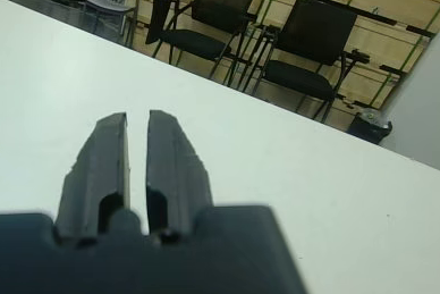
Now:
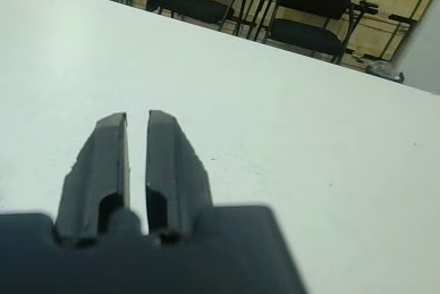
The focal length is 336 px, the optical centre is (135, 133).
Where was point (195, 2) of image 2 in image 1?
[194, 38]
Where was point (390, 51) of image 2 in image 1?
[380, 100]
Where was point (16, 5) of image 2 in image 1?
[16, 41]
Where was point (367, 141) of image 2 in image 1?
[341, 210]
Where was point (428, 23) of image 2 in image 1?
[417, 76]
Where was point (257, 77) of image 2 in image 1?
[242, 133]
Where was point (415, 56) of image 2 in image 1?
[404, 106]
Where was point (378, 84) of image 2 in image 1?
[358, 146]
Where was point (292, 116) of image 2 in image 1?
[270, 178]
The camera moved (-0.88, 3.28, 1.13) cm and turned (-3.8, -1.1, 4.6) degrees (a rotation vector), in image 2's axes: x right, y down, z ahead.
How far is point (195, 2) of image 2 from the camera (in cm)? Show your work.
Match in image 1: (194, 38)
Lens distortion: small
Corrected for the turn = (194, 38) rotated by (3.8, 1.1, -4.6) degrees = (193, 8)
Disparity in y = 8 - 2 = 6 px, too small to triangulate
Depth by eye ~ 235.4 cm
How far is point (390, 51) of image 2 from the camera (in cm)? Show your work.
Match in image 1: (380, 100)
Lens distortion: small
Corrected for the turn = (380, 100) rotated by (3.8, 1.1, -4.6) degrees = (388, 56)
Disparity in y = 56 - 51 = 5 px, too small to triangulate
Depth by eye ~ 239.9 cm
